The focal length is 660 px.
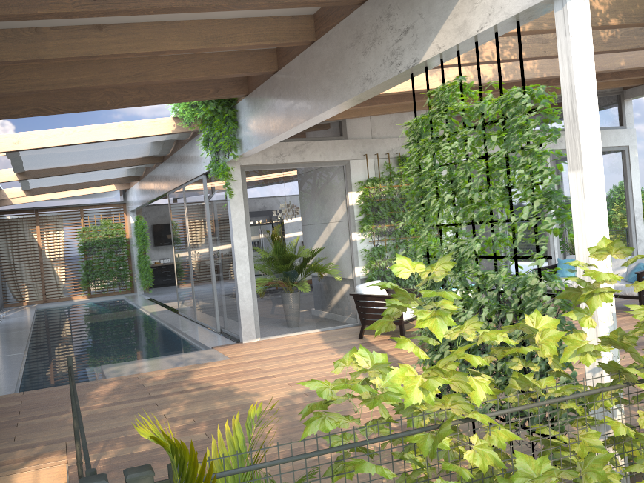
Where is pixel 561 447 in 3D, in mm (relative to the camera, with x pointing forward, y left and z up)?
(2668, -956, -822)

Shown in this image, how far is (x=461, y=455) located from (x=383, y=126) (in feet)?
26.6

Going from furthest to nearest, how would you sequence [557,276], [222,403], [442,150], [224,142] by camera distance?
1. [224,142]
2. [222,403]
3. [442,150]
4. [557,276]

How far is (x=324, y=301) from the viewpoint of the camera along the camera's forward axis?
10354mm

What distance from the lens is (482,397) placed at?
8.19ft

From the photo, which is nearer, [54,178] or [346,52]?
[346,52]

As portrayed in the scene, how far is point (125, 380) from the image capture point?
25.6 feet

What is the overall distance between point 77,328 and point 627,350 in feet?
43.1

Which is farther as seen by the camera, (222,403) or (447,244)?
(222,403)

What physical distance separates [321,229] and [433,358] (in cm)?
584

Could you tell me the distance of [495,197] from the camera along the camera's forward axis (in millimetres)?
4119

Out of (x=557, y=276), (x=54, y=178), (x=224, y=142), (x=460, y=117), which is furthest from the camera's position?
(x=54, y=178)

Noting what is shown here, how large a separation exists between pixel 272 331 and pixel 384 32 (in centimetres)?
590

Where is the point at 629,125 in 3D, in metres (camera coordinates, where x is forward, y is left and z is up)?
(12.84, -5.91, 2.23)

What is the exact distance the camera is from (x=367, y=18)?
531 centimetres

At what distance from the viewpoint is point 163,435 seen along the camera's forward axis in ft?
6.13

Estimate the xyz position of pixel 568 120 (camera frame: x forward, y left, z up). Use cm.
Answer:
(350, -130, 64)

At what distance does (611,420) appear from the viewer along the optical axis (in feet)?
9.08

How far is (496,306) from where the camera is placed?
4.27 metres

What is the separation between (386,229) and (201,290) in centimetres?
377

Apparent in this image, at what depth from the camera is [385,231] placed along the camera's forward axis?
34.7 feet

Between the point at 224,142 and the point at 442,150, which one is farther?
the point at 224,142

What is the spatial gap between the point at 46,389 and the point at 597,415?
6337 mm
